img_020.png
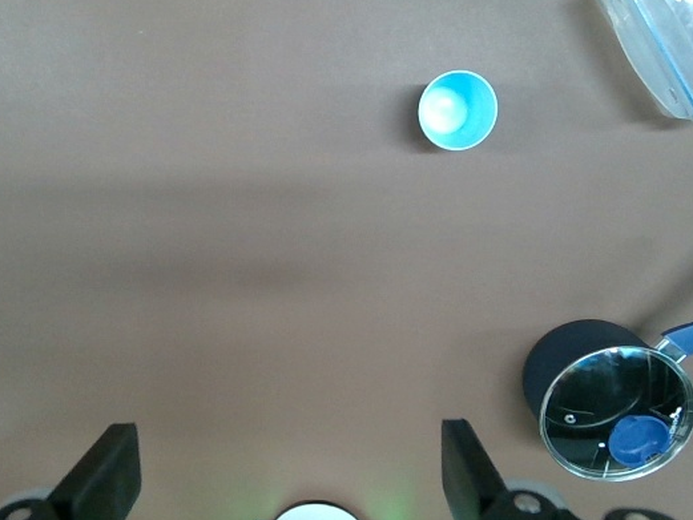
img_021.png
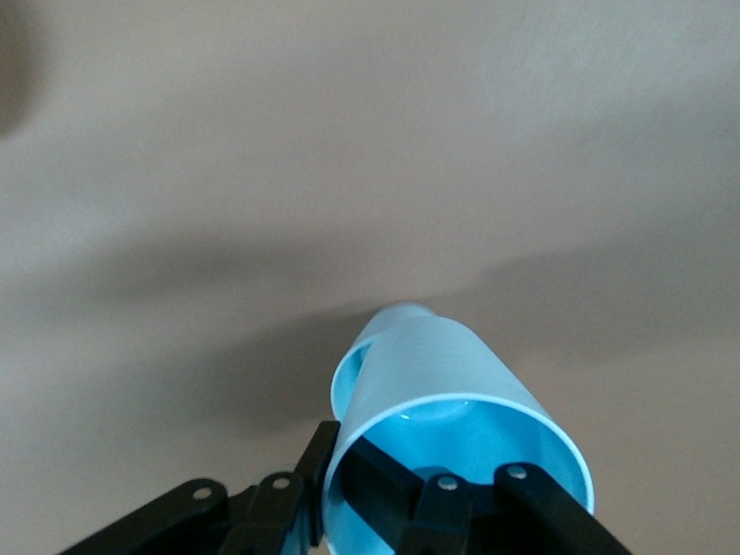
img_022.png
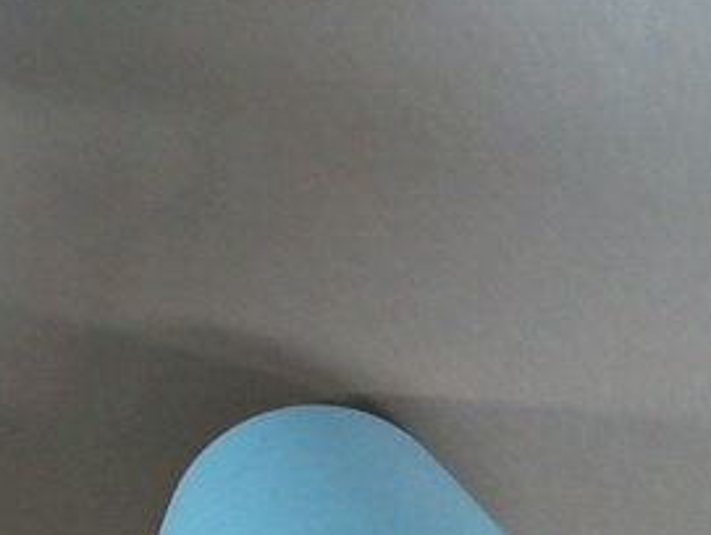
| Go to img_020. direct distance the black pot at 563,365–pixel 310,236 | 32.4 cm |
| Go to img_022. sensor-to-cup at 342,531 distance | 14.2 cm |
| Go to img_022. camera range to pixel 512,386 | 20.7 cm |
